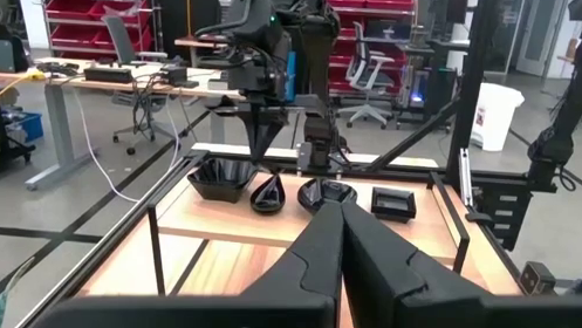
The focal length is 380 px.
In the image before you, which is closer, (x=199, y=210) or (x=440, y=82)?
(x=199, y=210)

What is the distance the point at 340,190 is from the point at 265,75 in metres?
0.199

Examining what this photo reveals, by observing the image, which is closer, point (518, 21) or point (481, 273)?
point (481, 273)

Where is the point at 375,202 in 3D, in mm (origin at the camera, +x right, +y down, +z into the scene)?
(125, 56, 556)

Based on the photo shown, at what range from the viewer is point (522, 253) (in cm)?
209.1

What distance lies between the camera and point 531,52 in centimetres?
466.6

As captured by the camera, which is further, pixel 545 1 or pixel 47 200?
pixel 545 1

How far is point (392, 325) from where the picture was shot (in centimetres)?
6.4

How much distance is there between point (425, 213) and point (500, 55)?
16.646 feet

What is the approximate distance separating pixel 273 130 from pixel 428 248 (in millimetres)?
275

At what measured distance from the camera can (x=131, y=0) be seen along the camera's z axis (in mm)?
3777

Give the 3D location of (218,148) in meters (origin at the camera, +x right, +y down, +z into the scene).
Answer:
(-0.229, -0.051, 1.217)

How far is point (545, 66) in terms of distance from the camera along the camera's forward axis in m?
4.656

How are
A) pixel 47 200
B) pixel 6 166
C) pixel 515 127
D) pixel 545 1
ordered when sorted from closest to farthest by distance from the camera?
pixel 47 200 → pixel 6 166 → pixel 515 127 → pixel 545 1

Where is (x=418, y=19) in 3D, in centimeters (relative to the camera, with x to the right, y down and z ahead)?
(127.3, -144.0, 368.1)

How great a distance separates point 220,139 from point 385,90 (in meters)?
2.069

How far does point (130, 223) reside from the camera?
0.752 m

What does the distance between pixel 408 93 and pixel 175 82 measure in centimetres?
252.7

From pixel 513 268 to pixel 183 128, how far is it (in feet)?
10.560

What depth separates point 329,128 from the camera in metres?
0.975

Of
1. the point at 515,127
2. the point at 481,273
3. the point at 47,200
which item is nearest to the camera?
the point at 481,273

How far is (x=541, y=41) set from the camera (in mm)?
4621

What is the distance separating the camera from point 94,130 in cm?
351.9
